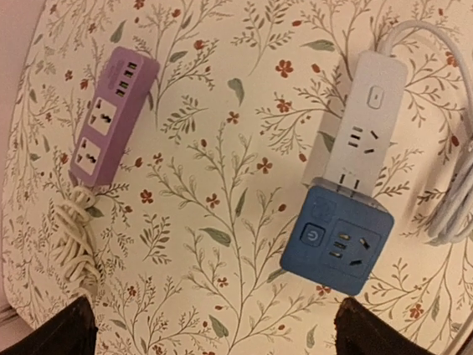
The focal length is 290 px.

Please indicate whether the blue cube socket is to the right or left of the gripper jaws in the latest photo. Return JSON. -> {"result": "right"}
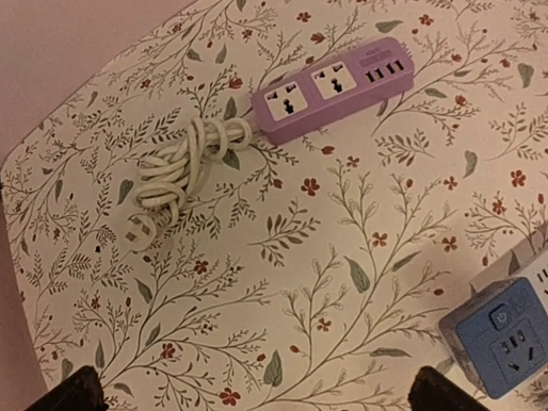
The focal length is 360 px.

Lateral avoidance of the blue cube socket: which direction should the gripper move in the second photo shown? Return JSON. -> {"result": "left"}
